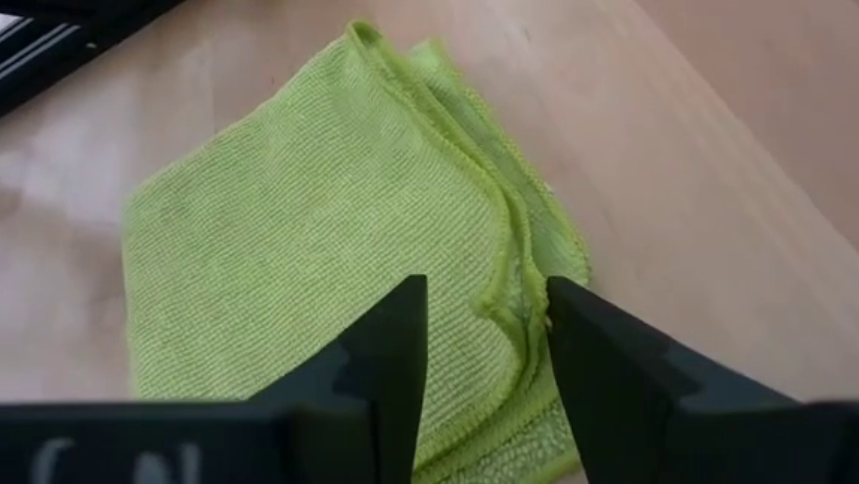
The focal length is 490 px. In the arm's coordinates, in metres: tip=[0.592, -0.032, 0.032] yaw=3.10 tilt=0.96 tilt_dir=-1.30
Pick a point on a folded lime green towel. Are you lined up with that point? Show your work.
Folded lime green towel: pixel (332, 244)
Where the gripper would land if lowered vertically: (526, 322)
Error right in the picture ≈ -0.068 m
Error up in the picture ≈ 0.037 m
Picture right, in the arm's axes = (cos(yaw), sin(yaw)) = (cos(3.10), sin(3.10)) = (-0.999, 0.042)
Picture up, in the arm's axes = (-sin(yaw), cos(yaw)) = (-0.042, -0.999)
Move = error right × picture right + error up × picture up = -0.068 × (-0.999, 0.042) + 0.037 × (-0.042, -0.999) = (0.066, -0.040) m
New position = tip + move = (0.592, -0.032) + (0.066, -0.040) = (0.658, -0.072) m
Distance to move = √(0.066² + (-0.040)²) = 0.077 m
Lined up (within 0.02 m)? 0.077 ≥ 0.02, so no
